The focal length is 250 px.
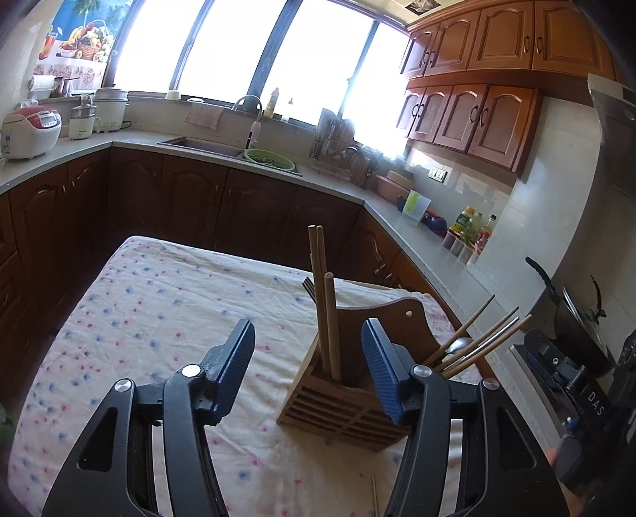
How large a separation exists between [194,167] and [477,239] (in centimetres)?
141.7

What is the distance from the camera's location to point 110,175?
917 millimetres

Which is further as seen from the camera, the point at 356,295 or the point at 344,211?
the point at 344,211

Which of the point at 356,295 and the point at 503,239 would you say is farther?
the point at 503,239

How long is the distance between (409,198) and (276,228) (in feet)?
2.284

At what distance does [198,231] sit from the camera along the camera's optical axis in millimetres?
1194

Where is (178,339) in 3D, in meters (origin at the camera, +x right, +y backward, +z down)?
(-0.184, -0.278, 0.107)

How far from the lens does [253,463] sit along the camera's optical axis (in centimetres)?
18.2

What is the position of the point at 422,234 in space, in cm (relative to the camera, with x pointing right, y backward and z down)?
(50.2, -110.6, -11.6)

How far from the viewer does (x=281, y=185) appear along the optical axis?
1157mm

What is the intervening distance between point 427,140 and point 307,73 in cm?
100.4

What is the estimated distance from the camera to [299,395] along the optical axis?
0.669 feet

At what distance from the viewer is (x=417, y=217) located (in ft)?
3.980

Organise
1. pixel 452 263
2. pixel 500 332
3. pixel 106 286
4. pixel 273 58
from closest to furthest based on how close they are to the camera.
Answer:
pixel 500 332, pixel 106 286, pixel 452 263, pixel 273 58

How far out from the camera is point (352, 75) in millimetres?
1494

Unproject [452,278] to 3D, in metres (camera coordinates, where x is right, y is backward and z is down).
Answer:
(0.447, -0.734, 0.064)

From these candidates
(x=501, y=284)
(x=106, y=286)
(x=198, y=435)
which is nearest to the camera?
(x=198, y=435)

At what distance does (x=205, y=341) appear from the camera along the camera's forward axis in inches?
11.64

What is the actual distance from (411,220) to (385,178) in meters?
0.446

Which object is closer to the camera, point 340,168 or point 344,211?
point 344,211

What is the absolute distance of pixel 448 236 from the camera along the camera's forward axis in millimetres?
1051

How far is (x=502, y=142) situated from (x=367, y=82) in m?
1.261

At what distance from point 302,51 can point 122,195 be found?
1.564m
